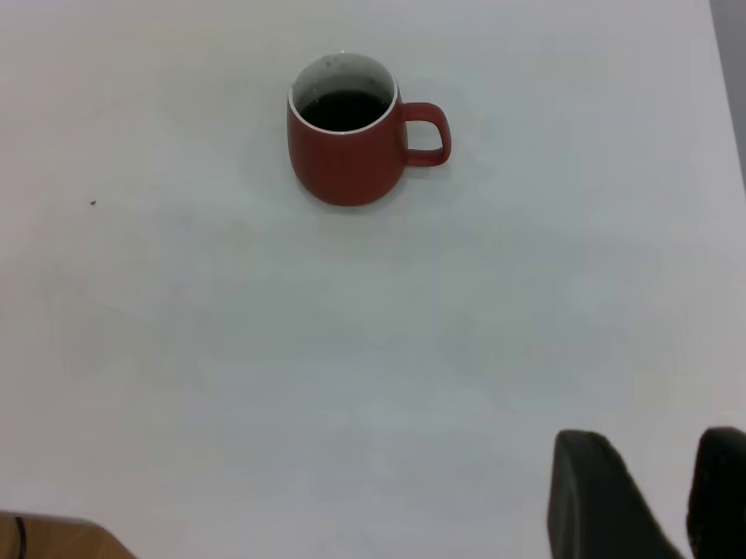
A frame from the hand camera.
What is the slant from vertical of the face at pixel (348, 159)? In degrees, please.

2

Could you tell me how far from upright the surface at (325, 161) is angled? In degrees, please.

1

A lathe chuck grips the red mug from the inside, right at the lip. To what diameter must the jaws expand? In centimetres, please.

7.7

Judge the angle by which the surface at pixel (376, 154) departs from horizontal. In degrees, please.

89

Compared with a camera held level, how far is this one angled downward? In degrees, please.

60

